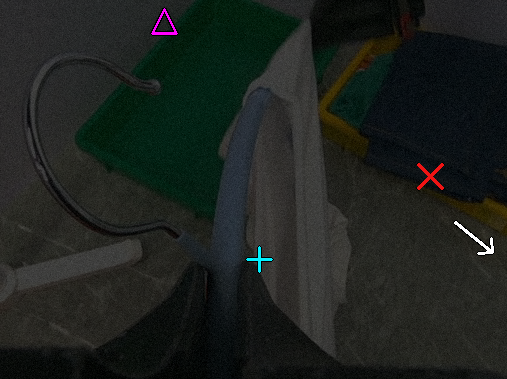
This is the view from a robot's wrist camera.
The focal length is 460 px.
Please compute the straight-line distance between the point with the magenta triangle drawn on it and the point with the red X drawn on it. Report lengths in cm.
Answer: 49 cm.
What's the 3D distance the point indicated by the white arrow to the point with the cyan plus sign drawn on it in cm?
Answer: 54 cm.
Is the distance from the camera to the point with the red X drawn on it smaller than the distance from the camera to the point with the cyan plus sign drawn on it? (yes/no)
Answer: No.
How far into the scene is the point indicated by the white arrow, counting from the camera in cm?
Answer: 63 cm.
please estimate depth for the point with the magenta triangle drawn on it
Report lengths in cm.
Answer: 77 cm.
